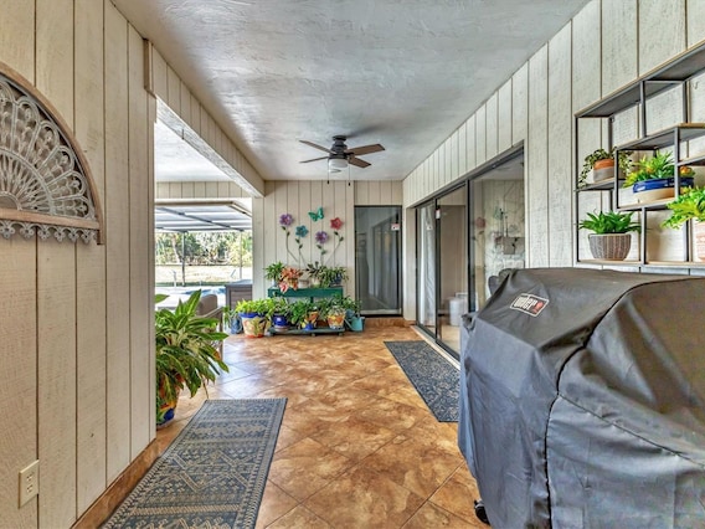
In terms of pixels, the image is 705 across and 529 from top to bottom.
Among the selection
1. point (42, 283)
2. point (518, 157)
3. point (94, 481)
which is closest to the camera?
point (42, 283)

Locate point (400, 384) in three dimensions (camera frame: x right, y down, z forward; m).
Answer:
(0.45, 1.16, 3.19)

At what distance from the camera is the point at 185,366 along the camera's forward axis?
7.24 feet

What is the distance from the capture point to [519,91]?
2347mm

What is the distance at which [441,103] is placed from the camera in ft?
9.41

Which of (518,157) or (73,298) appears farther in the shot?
(518,157)

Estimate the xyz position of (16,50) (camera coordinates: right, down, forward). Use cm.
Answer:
(-118, -75, 108)

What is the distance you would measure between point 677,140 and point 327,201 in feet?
15.9

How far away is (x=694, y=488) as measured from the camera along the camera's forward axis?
636 millimetres

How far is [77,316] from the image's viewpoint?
53.4 inches

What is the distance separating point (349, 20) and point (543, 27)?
110 cm

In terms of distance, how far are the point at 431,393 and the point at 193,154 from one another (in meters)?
3.92

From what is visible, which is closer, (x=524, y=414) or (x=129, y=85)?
(x=524, y=414)

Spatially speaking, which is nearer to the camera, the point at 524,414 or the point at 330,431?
the point at 524,414

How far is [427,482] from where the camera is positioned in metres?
1.82

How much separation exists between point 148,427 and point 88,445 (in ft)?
1.75

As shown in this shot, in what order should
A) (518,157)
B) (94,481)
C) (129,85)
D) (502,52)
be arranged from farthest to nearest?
(518,157) → (502,52) → (129,85) → (94,481)

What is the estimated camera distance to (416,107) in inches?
115

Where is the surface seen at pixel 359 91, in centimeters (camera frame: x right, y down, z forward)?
(4, -138, 259)

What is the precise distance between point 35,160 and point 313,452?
2048 mm

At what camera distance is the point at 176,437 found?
2.21 meters

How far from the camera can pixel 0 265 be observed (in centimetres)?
102

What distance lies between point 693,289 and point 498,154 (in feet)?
6.50
